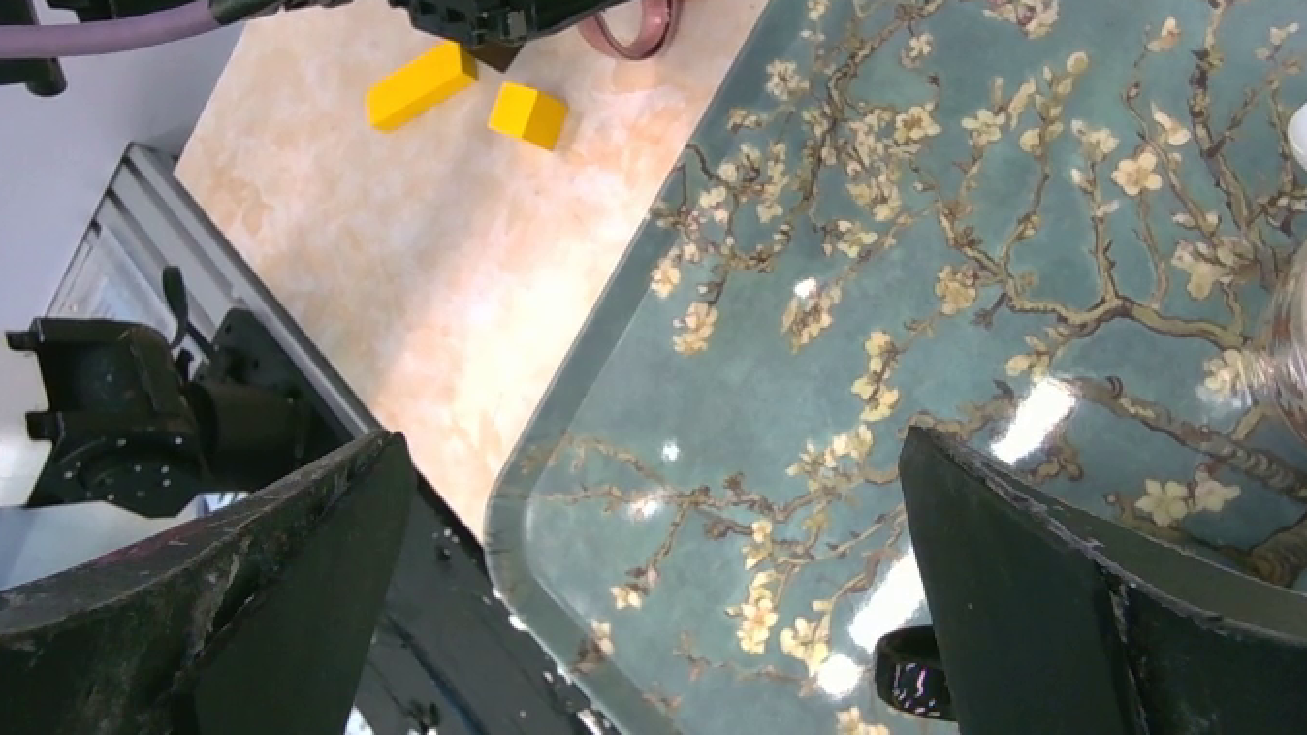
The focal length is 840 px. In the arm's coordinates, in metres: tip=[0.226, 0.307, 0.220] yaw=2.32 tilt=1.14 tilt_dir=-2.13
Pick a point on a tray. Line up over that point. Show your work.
Tray: pixel (941, 247)
Where the gripper would land: (917, 475)
Error right in the image ≈ 0.015 m
Error up in the image ≈ 0.087 m
Image right, in the arm's axes = (cos(yaw), sin(yaw)) = (cos(2.32), sin(2.32)) = (-0.681, 0.732)
Image up, in the arm's axes = (-sin(yaw), cos(yaw)) = (-0.732, -0.681)
Move = error right · image right + error up · image up = 0.015 · (-0.681, 0.732) + 0.087 · (-0.732, -0.681) = (-0.074, -0.048) m
Target = tip + move = (0.226, 0.307) + (-0.074, -0.048) = (0.152, 0.259) m
Length of the move = √((-0.074)² + (-0.048)²) = 0.088 m
Lined up already (within 0.02 m)? 0.088 ≥ 0.02, so no
